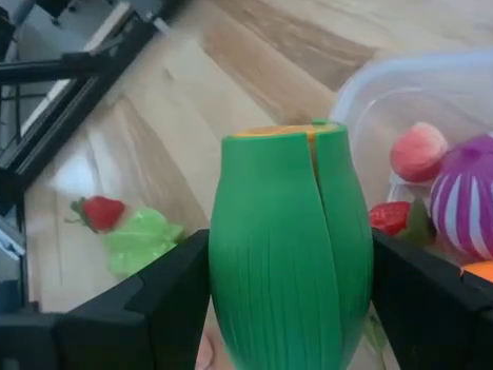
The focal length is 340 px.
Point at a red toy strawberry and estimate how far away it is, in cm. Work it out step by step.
Location: (100, 211)
Edges: (87, 225), (103, 197)
Apparent size = √((103 - 87)² + (225 - 197)²) = 32 px
Real size ≈ 2.8 cm
Distance from the camera = focal length × real size / apparent size = 340 × 2.8 / 32 = 29.7 cm
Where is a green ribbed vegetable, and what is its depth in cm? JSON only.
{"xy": [290, 234], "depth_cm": 7.4}
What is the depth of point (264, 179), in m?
0.077
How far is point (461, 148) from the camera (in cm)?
13.7
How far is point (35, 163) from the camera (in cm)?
46.7
